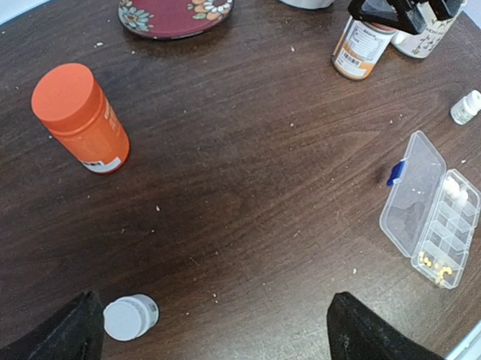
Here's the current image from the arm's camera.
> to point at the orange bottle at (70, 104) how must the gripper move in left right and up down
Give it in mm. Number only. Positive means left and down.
[101, -49]
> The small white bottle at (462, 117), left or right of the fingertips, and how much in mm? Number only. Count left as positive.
-334
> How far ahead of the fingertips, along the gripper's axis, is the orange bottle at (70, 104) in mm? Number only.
118
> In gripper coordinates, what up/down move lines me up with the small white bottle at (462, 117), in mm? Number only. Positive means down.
-24
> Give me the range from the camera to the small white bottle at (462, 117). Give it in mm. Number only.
290
